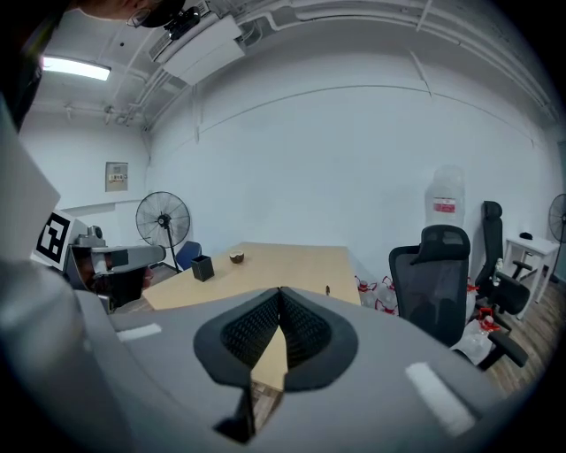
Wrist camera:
the spot at pixel (163,170) depth beyond the spot at pixel (357,234) - 88.3 cm
the spot at pixel (258,204) depth - 133.7 cm
the spot at pixel (185,235) vs the spot at pixel (380,265) nearer - The spot at pixel (380,265)
the spot at pixel (314,113) z-depth - 100.2 cm
true distance the spot at pixel (185,235) to the spot at pixel (380,265) - 256.1 cm
estimated 3D distance, the spot at pixel (258,204) to the spot at pixel (397,251) - 118.9 cm
straight-line distance the spot at pixel (357,234) to the spot at pixel (163,170) - 319.4 cm
